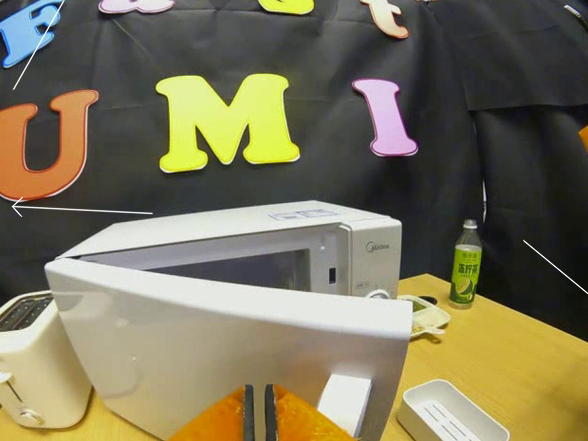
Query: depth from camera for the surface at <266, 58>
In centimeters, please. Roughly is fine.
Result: roughly 71 cm
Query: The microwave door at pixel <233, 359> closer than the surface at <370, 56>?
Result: yes
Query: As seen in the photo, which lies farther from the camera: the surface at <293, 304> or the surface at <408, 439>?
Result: the surface at <408, 439>
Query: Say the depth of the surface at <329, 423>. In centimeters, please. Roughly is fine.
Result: roughly 9 cm
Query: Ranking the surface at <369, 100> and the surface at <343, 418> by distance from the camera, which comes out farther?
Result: the surface at <369, 100>
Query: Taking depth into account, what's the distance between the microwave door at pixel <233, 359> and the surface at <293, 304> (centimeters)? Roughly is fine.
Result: roughly 5 cm
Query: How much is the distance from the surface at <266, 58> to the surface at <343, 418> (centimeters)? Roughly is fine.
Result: roughly 86 cm
